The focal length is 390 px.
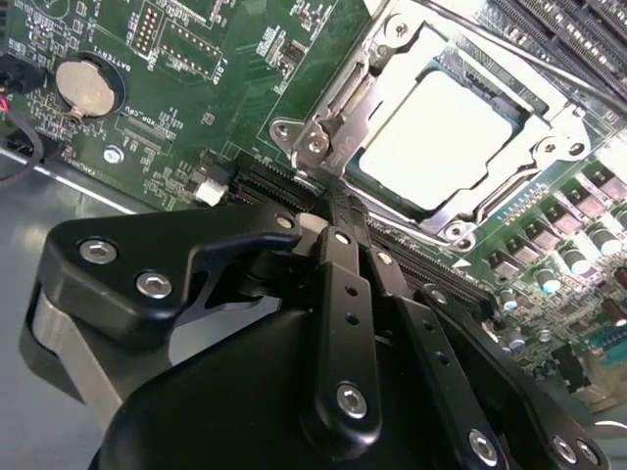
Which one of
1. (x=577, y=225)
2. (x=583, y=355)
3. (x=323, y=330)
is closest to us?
(x=323, y=330)

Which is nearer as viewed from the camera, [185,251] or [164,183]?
[185,251]

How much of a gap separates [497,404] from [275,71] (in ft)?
0.389

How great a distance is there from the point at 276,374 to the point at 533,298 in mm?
169

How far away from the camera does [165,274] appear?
74 millimetres

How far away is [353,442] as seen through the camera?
0.189 feet

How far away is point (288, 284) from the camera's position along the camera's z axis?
0.112 m

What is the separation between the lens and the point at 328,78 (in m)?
0.132

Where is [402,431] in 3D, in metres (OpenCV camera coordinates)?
(0.016, 0.036, 0.069)

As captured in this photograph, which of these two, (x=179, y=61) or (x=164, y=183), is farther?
(x=164, y=183)

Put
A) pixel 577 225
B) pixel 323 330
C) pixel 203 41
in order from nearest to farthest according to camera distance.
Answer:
pixel 323 330 → pixel 203 41 → pixel 577 225

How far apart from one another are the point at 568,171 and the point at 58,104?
0.196 metres

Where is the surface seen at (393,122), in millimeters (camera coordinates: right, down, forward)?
(28, -38, 133)

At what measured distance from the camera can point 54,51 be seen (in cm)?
13.2

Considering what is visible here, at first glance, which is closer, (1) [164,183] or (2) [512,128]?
(2) [512,128]

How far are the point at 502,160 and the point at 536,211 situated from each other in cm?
3.6

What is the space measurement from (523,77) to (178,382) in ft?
0.442

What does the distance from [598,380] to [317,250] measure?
0.601 feet

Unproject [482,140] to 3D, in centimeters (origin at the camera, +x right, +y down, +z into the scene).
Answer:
(6.0, -3.2, 13.5)

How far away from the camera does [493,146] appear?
137 mm

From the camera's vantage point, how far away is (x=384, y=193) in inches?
6.10

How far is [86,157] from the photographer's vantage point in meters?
0.157

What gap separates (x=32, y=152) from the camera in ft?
0.489
